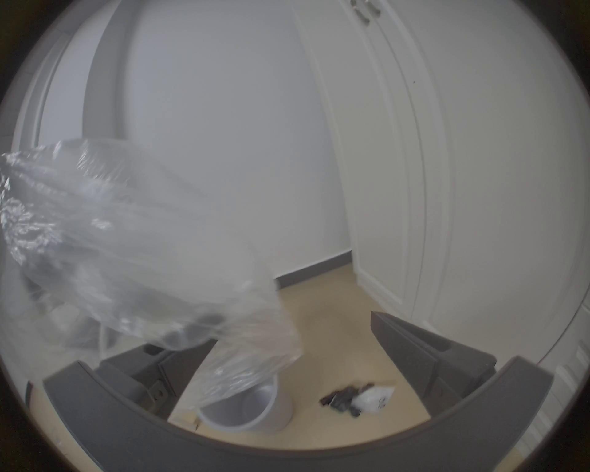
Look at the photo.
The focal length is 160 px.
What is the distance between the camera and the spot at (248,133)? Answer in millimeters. 681 millimeters
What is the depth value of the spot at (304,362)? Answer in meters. 0.505 meters
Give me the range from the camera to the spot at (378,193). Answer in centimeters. 46.0 centimeters
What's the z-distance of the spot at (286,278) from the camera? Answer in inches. 37.7 inches
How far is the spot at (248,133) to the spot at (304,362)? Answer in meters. 1.037 meters
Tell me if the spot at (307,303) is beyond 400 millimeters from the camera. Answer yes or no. yes
